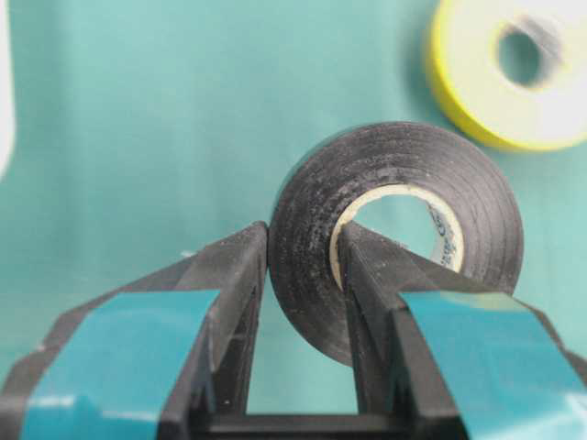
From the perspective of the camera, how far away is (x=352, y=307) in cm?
12.9

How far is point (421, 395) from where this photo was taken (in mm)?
72

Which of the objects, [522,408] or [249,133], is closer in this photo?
[522,408]

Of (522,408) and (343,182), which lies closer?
(522,408)

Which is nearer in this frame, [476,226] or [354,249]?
[354,249]

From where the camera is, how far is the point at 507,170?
0.253m

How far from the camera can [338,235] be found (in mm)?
148

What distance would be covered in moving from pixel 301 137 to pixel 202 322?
165 mm

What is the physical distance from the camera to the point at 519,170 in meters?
0.253

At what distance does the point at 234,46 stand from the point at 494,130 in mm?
112

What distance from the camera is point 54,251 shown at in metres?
0.237

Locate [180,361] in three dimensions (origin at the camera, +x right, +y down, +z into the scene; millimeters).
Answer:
(-14, 20, 81)

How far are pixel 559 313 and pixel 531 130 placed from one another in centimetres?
8.1

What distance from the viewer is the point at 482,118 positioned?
23.2 centimetres

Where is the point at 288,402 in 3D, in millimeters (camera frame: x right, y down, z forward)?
(2, 77, 242)

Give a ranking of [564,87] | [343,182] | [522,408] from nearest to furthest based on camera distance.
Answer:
1. [522,408]
2. [343,182]
3. [564,87]

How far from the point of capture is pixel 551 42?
0.240 meters

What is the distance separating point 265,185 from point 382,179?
104 mm

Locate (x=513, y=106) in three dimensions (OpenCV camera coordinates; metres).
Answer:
(0.091, -0.044, 0.233)

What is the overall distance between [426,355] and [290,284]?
7.1 centimetres

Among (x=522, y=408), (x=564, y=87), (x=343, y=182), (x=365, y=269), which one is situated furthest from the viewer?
(x=564, y=87)

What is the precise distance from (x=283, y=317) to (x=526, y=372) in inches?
6.88

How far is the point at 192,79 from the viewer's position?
0.244m
